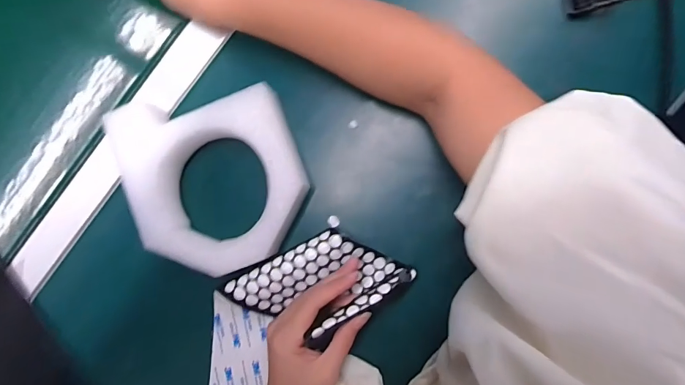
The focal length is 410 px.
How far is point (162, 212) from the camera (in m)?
0.336
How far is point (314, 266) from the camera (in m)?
0.307
